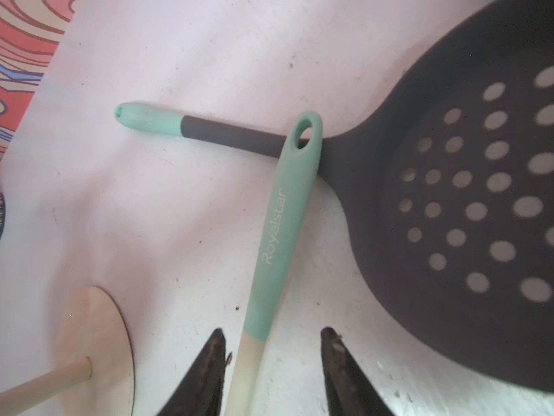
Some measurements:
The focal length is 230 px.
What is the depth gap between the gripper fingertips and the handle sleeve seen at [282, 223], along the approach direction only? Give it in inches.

about 1.5 inches

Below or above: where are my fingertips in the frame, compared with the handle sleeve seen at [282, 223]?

below

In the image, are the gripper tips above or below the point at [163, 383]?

above

